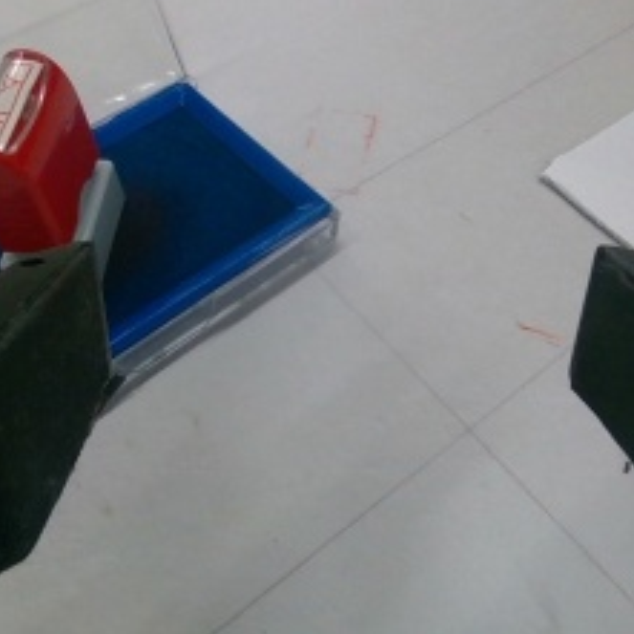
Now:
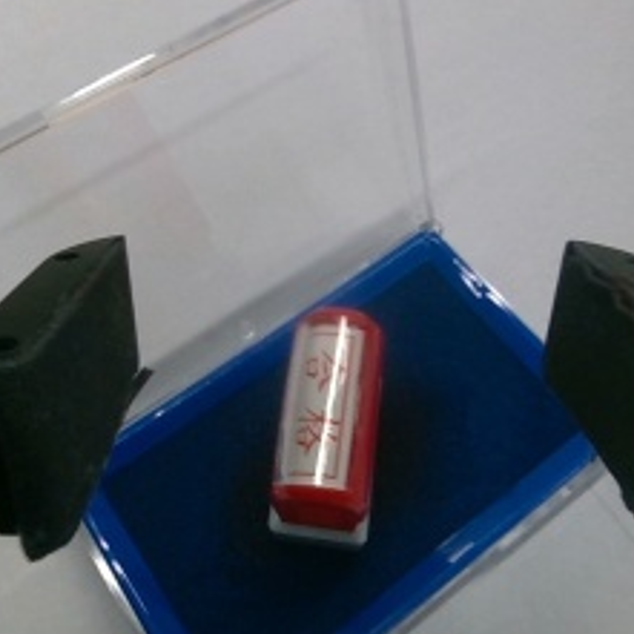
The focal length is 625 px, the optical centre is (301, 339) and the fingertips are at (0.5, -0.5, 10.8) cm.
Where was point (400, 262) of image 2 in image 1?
[155, 105]
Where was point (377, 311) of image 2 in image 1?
[132, 142]
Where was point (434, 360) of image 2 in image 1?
[177, 172]
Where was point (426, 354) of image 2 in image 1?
[171, 169]
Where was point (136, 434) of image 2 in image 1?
out of view
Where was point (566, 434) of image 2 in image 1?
[282, 213]
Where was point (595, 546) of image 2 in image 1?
[314, 310]
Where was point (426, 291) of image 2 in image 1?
[176, 126]
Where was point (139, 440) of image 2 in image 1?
out of view
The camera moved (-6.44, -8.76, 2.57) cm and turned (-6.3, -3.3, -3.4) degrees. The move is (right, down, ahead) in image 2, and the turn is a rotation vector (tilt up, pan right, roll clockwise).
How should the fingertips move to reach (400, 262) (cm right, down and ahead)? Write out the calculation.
Same point in image 1: (155, 105)
Lens distortion: small
Corrected for the turn = (155, 105) rotated by (6.3, 3.3, 3.4) degrees = (203, 19)
Parallax in y = 19 - 262 = -243 px
Pixels from centre = 19 - 339 = -320 px
Depth = (focal length · move down - pixels from centre · move ahead) / parallax = (625 · (-8.76) - (-320) · 2.57) / (-243) = (-5475 - (-822.4)) / (-243) = -4652.6 / (-243) = 19.1 cm
Right of the camera = (x - centre x) · depth / focal length = (400 - 301) · 19.1 / 625 = 3.0 cm
Down from the camera = (y - centre y) · depth / focal length = (262 - 339) · 19.1 / 625 = -2.4 cm
From the fingertips = (right, down, depth) - fingertips = (3.0, -2.4, 19.1) - (0.5, -0.5, 10.8) = (2.5, -1.9, 8.3) cm
Between the fingers? no
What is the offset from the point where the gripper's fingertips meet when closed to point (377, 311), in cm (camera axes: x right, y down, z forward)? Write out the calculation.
Same point in image 1: (132, 142)
Lens distortion: small
Corrected for the turn = (132, 142) rotated by (6.3, 3.3, 3.4) degrees = (178, 58)
Parallax in y = 58 - 311 = -253 px
Pixels from centre = 58 - 339 = -281 px
Depth = (focal length · move down - pixels from centre · move ahead) / parallax = (625 · (-8.76) - (-281) · 2.57) / (-253) = (-5475 - (-722.17)) / (-253) = -4752.83 / (-253) = 18.8 cm
Right of the camera = (x - centre x) · depth / focal length = (377 - 301) · 18.8 / 625 = 2.3 cm
Down from the camera = (y - centre y) · depth / focal length = (311 - 339) · 18.8 / 625 = -0.8 cm
From the fingertips = (right, down, depth) - fingertips = (2.3, -0.8, 18.8) - (0.5, -0.5, 10.8) = (1.8, -0.3, 8.0) cm
Between the fingers? no
